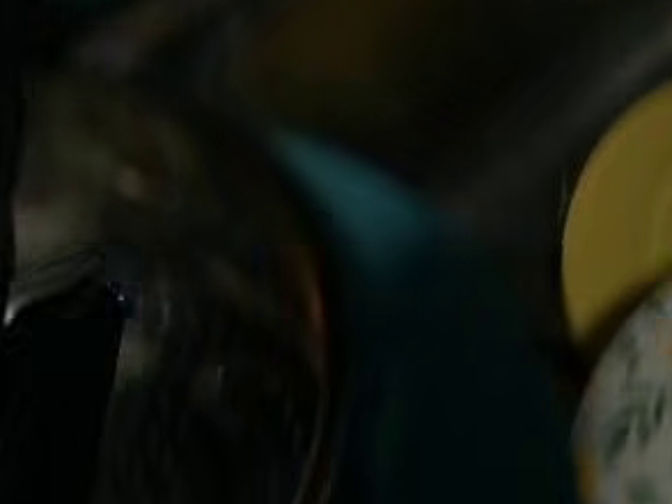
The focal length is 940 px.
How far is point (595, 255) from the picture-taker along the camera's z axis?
0.428m

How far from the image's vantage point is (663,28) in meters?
0.523

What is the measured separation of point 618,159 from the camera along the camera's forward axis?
445 mm

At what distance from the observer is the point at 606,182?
1.449 ft

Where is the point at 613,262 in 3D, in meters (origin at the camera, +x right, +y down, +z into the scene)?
(0.125, 0.004, 0.423)

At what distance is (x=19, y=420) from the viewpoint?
81 mm

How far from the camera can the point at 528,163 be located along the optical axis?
487 mm

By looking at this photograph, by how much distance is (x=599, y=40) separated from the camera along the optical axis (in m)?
0.501

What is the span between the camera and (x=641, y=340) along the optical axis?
1.056 ft

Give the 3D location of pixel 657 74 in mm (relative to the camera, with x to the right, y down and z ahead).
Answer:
(178, -99, 515)

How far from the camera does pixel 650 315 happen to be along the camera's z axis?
0.323m
